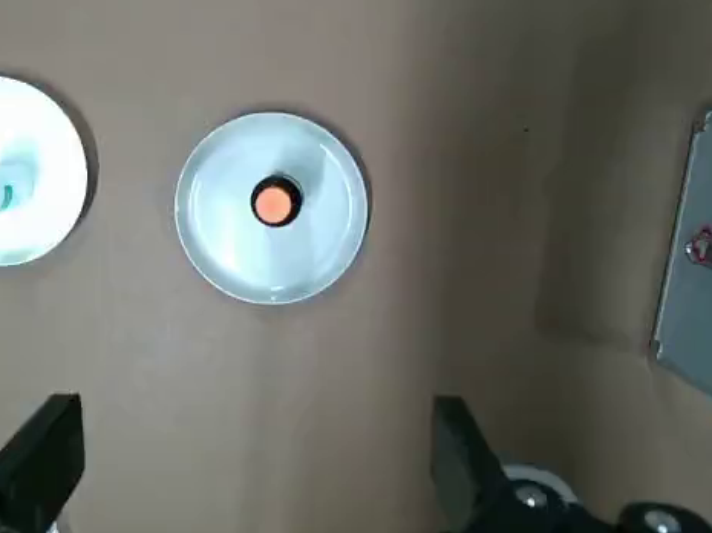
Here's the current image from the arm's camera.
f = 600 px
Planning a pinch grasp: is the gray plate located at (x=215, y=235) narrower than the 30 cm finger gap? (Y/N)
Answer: Y
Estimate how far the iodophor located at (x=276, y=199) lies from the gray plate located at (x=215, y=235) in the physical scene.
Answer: It comes to 12.5 cm.
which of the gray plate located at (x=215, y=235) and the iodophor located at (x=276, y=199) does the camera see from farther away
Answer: The gray plate, I'd say.
